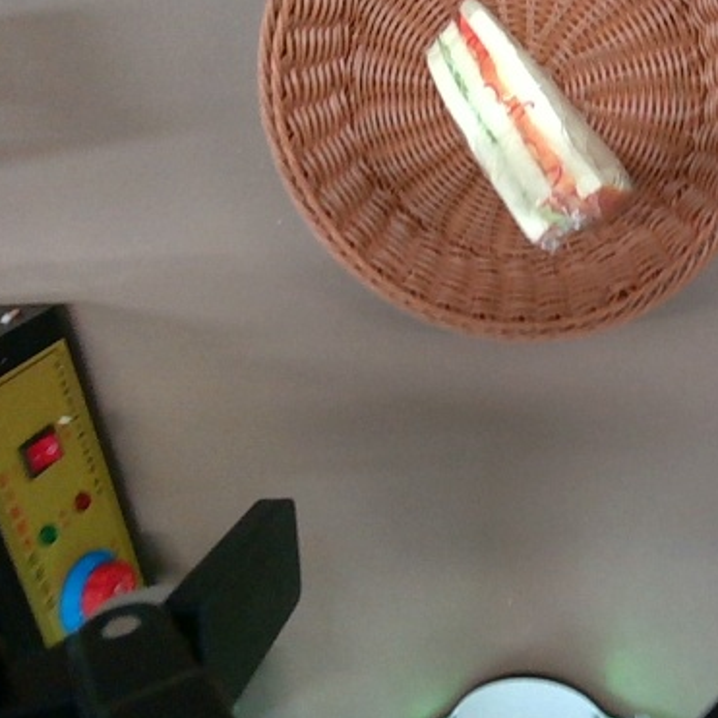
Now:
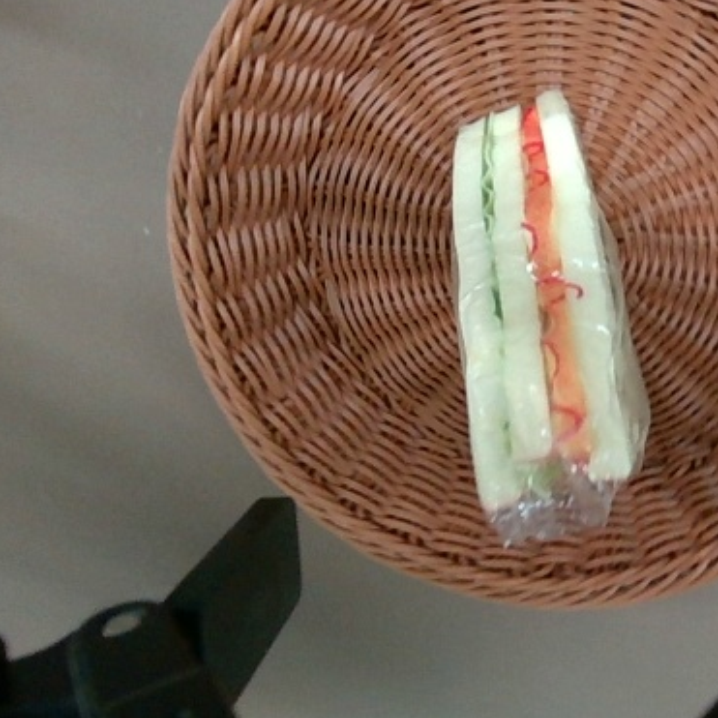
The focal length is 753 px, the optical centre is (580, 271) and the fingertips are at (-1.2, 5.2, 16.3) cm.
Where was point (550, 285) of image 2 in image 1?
[514, 109]
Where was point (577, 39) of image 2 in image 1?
out of view
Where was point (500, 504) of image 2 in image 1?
[538, 234]
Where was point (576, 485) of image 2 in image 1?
[575, 203]
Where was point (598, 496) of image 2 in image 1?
[590, 204]
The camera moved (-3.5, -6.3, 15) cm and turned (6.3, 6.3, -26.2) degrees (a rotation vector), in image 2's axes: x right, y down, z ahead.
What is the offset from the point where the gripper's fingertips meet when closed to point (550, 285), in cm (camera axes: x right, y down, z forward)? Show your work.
Match in image 1: (514, 109)
Lens distortion: small
Corrected for the turn = (514, 109) rotated by (-6.3, -6.3, 26.2) degrees = (494, 159)
Shift in y = 159 - 285 = -126 px
Pixels from centre = 159 - 271 = -112 px
Depth = (focal length * move down - pixels from centre * move ahead) / shift = (753 * (-6.3) - (-112) * 15) / (-126) = (-4743.9 - (-1680)) / (-126) = -3063.9 / (-126) = 24.3 cm
Right of the camera = (x - centre x) * depth / focal length = (550 - 580) * 24.3 / 753 = -1.0 cm
Down from the camera = (y - centre y) * depth / focal length = (285 - 271) * 24.3 / 753 = 0.5 cm
From the fingertips = (right, down, depth) - fingertips = (-1.0, 0.5, 24.3) - (-1.2, 5.2, 16.3) = (0.2, -4.7, 8.0) cm
Between the fingers? no
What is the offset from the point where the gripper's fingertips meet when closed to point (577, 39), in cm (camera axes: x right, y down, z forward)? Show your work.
Match in image 1: out of view, so can't triangulate
Estimated depth ~ 30.1 cm
Right of the camera = (x - centre x) * depth / focal length = (577 - 580) * 30.1 / 753 = -0.1 cm
Down from the camera = (y - centre y) * depth / focal length = (39 - 271) * 30.1 / 753 = -9.3 cm
From the fingertips = (right, down, depth) - fingertips = (-0.1, -9.3, 30.1) - (-1.2, 5.2, 16.3) = (1.1, -14.5, 13.8) cm
Between the fingers? no
